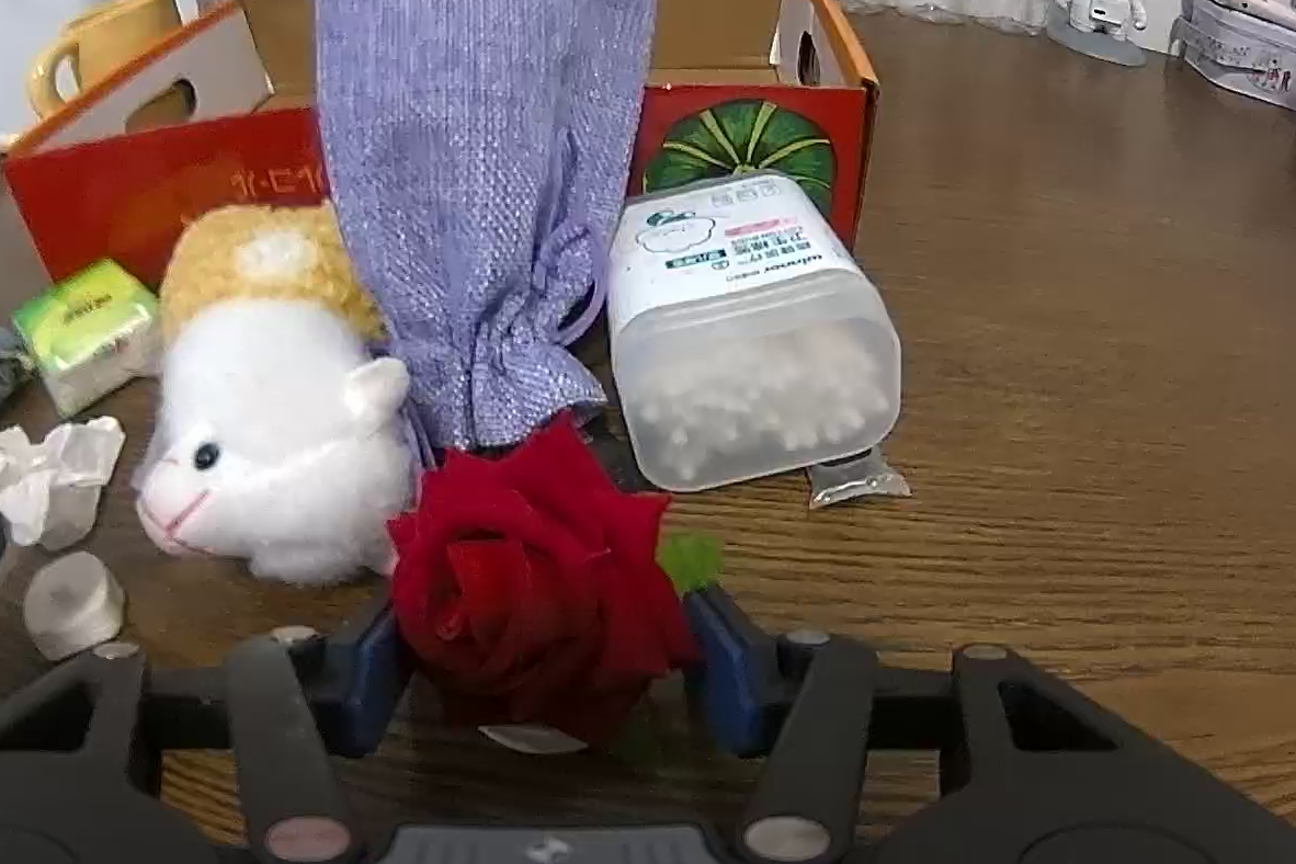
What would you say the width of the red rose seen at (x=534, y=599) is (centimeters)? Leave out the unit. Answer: 4.1
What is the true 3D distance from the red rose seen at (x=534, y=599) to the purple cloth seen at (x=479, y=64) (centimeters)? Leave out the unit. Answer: 12.9
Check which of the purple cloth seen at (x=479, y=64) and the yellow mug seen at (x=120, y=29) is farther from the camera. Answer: yellow mug
